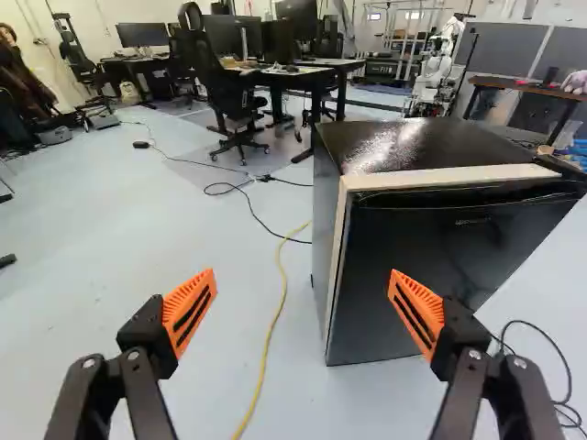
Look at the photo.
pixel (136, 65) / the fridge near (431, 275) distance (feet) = 18.9
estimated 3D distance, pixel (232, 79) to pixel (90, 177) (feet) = 5.7
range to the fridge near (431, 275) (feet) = 1.7
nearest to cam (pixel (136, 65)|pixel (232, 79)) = pixel (232, 79)
